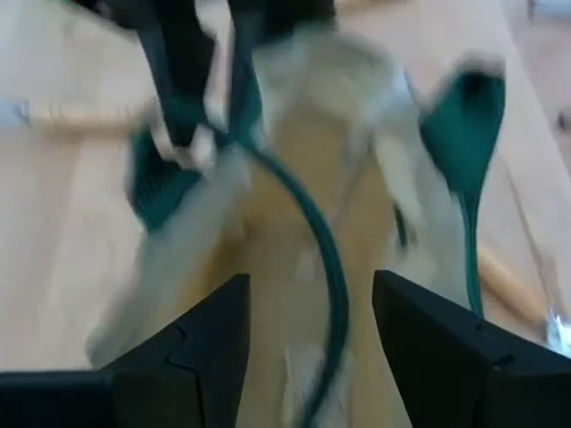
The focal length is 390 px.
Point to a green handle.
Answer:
(332,269)

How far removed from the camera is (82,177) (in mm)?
284

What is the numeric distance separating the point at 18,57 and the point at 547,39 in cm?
48.1

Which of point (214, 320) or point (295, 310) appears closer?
point (214, 320)

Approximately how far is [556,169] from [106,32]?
0.40 m

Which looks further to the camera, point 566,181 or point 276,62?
point 566,181

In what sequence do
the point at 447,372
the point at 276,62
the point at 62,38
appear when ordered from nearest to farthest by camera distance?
the point at 447,372
the point at 276,62
the point at 62,38

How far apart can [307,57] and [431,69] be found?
21.4 cm

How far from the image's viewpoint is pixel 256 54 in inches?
6.44

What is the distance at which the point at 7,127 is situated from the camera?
0.994 feet

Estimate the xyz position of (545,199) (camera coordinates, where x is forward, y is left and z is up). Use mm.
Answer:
(284, -189, 11)

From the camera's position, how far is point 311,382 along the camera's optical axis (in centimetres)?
22.5

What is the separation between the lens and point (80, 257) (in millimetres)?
256

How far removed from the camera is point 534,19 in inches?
14.52

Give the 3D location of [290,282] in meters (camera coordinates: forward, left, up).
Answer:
(0.250, -0.003, -0.044)

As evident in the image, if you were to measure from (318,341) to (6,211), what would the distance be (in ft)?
0.78

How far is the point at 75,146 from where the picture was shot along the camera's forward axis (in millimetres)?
296

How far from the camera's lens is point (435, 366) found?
0.241 feet
